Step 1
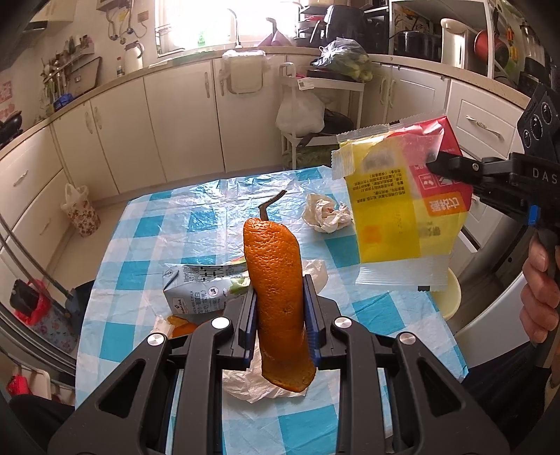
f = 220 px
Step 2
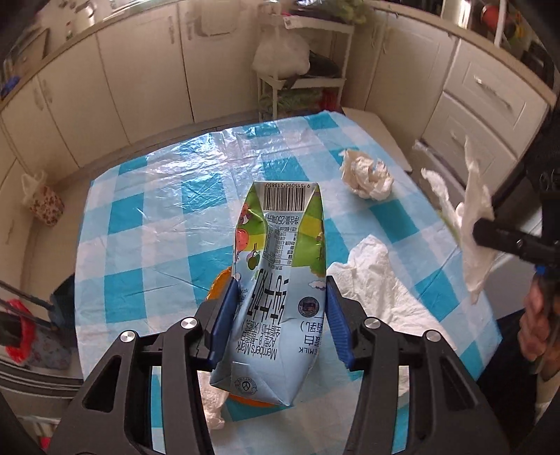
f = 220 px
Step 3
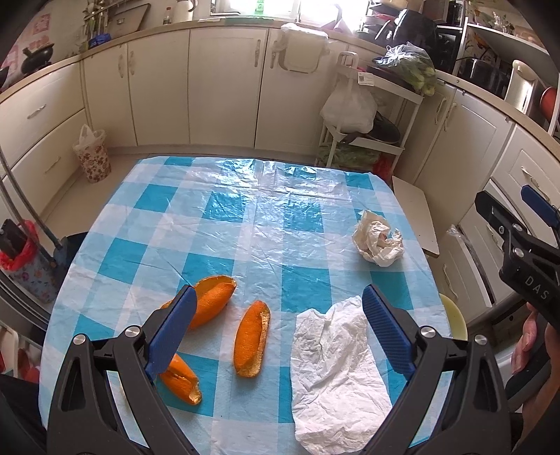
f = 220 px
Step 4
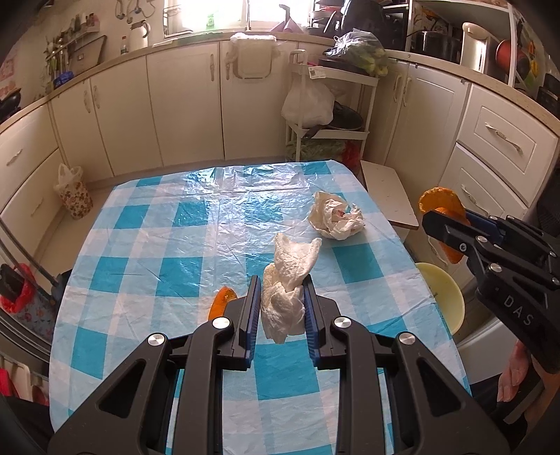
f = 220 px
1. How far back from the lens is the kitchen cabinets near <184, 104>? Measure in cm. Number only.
87
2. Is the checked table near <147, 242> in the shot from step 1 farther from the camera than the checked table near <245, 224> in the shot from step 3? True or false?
True.
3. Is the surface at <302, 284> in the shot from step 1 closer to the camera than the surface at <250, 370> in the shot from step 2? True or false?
False.
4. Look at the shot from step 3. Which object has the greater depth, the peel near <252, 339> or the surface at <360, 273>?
surface at <360, 273>
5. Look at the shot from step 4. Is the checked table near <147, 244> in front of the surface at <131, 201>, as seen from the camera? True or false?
True.
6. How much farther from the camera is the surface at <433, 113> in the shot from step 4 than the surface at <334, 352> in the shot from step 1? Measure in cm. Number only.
48
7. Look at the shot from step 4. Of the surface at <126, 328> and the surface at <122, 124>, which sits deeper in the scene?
surface at <122, 124>
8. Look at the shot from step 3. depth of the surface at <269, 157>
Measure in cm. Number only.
116
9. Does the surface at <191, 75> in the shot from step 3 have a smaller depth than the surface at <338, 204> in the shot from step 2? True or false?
False.
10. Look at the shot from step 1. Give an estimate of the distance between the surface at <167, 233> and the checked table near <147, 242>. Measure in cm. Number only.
4
